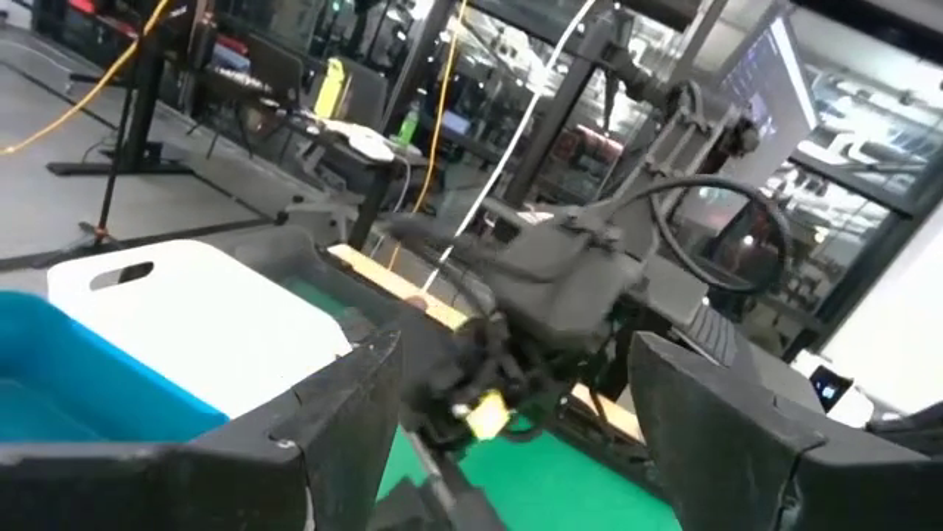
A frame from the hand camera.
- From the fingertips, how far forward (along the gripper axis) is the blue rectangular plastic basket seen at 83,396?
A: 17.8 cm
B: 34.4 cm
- A
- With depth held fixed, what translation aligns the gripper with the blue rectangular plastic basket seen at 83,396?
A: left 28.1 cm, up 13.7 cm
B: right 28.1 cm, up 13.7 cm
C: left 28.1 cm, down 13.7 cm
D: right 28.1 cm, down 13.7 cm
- C
